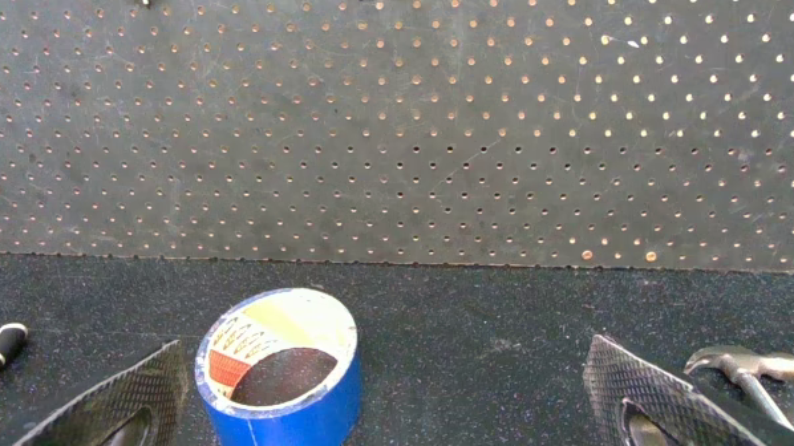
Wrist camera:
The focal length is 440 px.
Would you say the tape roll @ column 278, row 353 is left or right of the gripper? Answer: The lateral correction needed for the tape roll @ column 278, row 353 is to the left.
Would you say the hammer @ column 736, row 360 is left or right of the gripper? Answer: The lateral correction needed for the hammer @ column 736, row 360 is to the right.
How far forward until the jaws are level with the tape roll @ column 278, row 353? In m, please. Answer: The remaining forward travel before the fingers are even with the tape roll @ column 278, row 353 is 0.142 m.
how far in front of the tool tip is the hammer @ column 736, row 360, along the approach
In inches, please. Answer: The remaining forward travel before the fingers are even with the hammer @ column 736, row 360 is 4.6 in.
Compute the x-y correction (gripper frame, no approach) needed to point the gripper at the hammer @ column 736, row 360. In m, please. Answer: Aligning the claw with the hammer @ column 736, row 360 in the gripper's frame takes 0.209 m to the right and 0.129 m down.
